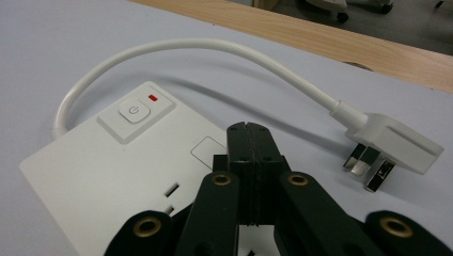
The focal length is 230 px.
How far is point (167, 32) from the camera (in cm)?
23.3
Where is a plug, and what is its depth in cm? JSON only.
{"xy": [386, 138], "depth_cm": 11.4}
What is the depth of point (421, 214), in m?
0.125
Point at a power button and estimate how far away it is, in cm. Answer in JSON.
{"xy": [134, 110], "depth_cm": 13.4}
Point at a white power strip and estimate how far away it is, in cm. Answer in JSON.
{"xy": [106, 174], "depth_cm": 11.1}
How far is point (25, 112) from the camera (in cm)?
16.8
